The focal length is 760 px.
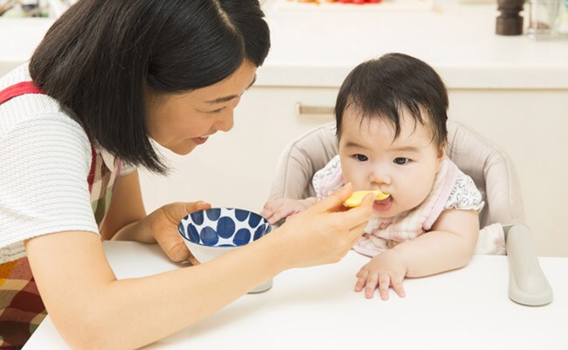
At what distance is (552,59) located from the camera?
1.89 m

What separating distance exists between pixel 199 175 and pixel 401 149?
99cm

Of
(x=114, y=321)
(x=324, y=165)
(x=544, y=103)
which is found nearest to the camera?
(x=114, y=321)

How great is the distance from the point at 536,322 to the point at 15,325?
81cm

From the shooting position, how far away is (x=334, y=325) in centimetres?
98

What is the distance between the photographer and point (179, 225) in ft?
3.73

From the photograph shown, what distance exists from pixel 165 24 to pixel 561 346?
0.65m

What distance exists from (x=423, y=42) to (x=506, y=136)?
34 cm

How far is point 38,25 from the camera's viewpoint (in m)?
2.38

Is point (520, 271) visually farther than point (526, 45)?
No

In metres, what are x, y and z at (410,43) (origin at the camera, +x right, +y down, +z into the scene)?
(0.34, -0.35, 2.05)

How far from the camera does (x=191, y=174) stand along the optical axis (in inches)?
82.5

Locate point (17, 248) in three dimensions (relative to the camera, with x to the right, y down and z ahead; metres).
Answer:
(-0.39, 0.11, 1.12)

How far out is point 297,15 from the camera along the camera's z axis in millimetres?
2400

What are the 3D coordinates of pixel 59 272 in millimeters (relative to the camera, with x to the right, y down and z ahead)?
(-271, 118, 920)

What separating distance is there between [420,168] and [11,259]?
64 cm

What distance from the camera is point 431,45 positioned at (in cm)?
203

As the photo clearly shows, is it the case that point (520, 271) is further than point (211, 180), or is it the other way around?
point (211, 180)

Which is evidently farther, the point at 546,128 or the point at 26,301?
the point at 546,128

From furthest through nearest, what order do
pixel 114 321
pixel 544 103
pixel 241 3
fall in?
pixel 544 103 > pixel 241 3 > pixel 114 321

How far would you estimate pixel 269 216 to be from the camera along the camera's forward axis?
1.38 metres

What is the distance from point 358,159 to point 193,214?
29cm

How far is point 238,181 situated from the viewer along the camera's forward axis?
2.09 meters
